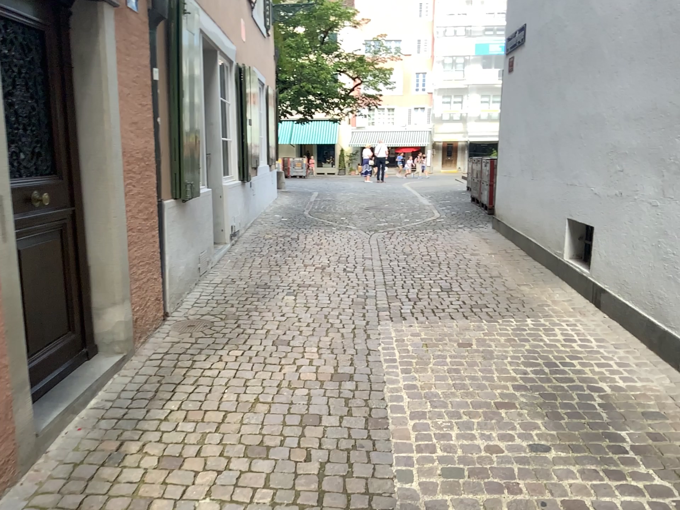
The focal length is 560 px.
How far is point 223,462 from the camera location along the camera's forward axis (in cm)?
243

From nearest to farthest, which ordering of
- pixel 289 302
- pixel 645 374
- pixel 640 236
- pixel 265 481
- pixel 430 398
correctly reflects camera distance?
pixel 265 481
pixel 430 398
pixel 645 374
pixel 640 236
pixel 289 302

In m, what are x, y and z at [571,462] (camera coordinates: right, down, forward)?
(1.01, 0.88, 2.41)

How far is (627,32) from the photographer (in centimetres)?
399

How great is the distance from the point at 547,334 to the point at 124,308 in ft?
9.14

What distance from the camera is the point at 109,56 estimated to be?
321 centimetres

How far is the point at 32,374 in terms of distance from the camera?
99.6 inches

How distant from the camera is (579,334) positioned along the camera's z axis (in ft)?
12.6

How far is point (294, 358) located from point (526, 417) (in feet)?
4.63

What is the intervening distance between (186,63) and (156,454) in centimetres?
316

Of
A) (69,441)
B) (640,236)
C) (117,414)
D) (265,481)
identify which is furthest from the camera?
(640,236)

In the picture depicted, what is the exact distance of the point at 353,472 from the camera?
7.81 feet

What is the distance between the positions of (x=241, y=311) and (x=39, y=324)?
6.04 feet

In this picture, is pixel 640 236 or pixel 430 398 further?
pixel 640 236

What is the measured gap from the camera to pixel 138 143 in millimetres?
3596

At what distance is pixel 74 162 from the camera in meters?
3.11

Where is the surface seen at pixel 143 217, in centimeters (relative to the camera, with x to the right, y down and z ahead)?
(-125, -25, 371)

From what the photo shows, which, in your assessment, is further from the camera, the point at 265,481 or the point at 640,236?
the point at 640,236

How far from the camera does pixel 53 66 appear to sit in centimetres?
291

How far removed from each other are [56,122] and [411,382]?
7.81 feet

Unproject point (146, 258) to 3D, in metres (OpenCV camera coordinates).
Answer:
(-1.25, 0.02, 3.76)

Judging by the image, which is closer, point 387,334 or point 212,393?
point 212,393

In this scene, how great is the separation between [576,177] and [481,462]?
3.28 metres
